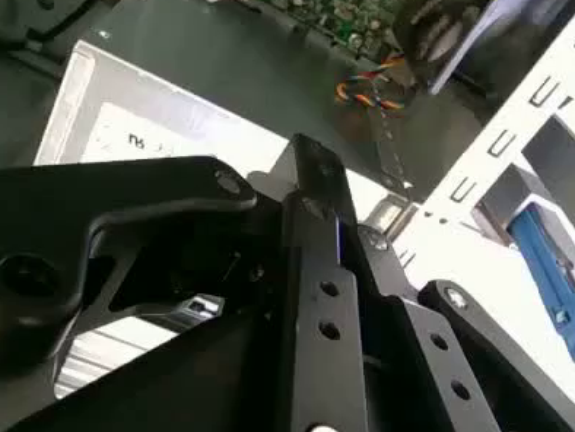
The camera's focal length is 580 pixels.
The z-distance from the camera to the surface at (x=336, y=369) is 75mm.
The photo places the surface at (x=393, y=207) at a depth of 233mm.
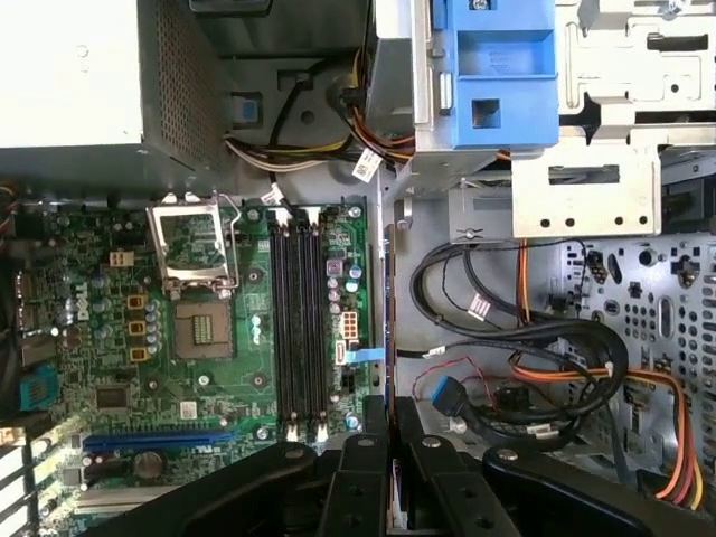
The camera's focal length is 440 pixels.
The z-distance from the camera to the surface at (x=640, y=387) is 254mm.
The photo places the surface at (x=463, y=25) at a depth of 161mm.
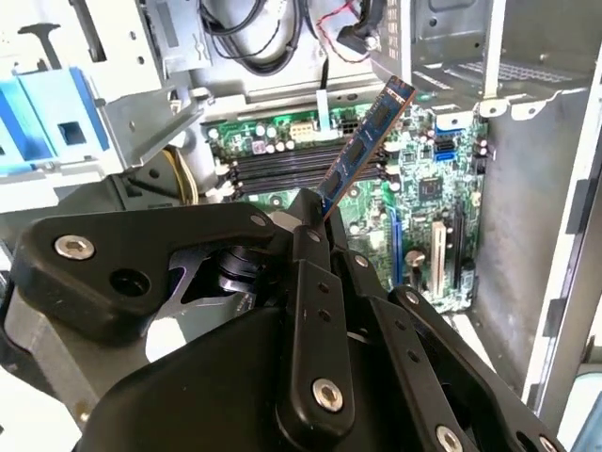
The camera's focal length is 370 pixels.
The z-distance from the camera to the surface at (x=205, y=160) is 354mm.
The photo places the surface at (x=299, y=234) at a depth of 122mm.
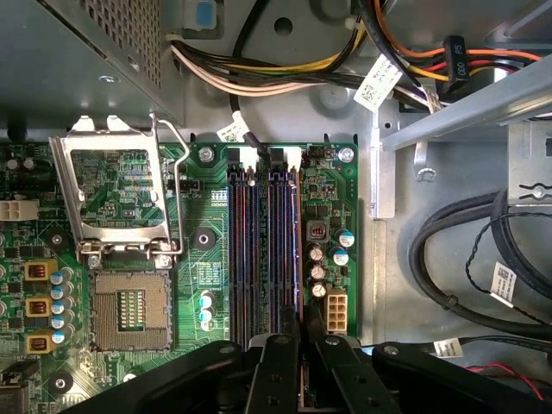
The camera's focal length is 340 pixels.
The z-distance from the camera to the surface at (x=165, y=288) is 175mm.
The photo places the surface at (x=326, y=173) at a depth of 179mm.
